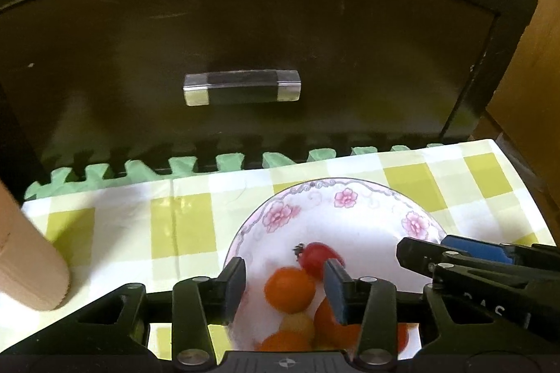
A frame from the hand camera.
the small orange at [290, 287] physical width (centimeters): 3
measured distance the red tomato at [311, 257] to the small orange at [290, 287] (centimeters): 3
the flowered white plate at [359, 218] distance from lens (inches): 10
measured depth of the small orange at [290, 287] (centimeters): 20
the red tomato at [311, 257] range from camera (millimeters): 214
